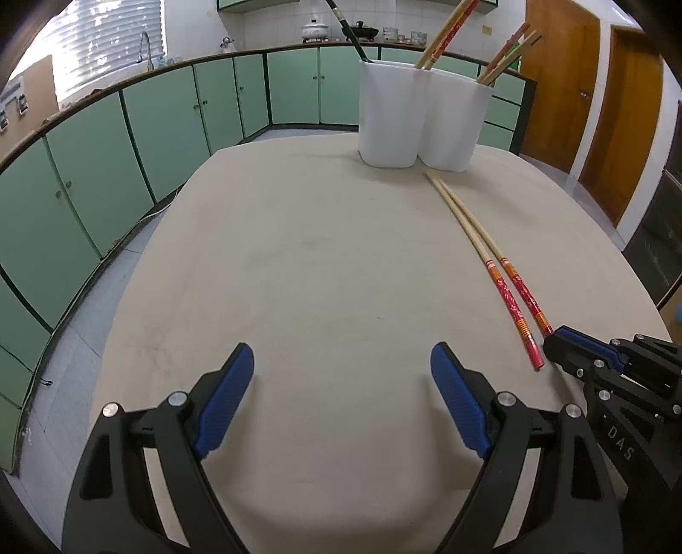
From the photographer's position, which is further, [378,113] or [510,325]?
[378,113]

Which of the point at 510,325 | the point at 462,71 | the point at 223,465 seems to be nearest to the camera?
the point at 223,465

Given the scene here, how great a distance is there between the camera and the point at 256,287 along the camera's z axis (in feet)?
0.542

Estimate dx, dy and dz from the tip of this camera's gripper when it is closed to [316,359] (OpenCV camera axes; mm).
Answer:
(-14, 7, 2)

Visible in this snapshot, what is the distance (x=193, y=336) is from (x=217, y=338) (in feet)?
0.058

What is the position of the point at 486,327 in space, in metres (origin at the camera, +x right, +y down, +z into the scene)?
(0.090, 0.030, 0.144)

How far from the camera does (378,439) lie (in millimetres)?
105

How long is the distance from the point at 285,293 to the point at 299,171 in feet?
0.574

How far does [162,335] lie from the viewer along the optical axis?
0.452 feet

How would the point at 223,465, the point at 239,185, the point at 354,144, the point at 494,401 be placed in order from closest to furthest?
the point at 494,401 < the point at 223,465 < the point at 239,185 < the point at 354,144

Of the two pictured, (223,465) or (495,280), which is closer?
(223,465)

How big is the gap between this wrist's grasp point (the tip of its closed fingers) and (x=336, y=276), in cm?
5.5

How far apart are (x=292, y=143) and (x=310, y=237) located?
227mm

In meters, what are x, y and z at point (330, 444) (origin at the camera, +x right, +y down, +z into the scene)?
(-0.006, 0.076, 0.103)

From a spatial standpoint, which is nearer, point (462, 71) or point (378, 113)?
point (378, 113)

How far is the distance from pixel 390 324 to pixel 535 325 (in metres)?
0.105

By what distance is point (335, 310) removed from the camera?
0.504 feet

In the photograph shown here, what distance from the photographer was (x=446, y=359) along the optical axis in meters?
0.099

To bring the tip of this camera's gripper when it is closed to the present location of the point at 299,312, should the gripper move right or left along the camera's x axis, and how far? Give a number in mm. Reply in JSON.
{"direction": "left", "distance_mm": 25}

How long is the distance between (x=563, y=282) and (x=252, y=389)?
0.248m

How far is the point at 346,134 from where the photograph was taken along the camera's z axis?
0.365 m

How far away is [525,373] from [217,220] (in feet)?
0.877

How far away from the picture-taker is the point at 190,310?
151 millimetres

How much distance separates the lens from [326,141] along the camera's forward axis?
1.131ft

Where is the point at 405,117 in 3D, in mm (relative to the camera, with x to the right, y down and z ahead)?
(65, -168, 229)

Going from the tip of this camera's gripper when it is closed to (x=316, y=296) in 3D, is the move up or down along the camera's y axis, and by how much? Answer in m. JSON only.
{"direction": "up", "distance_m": 0.024}

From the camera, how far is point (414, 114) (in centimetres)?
22.6
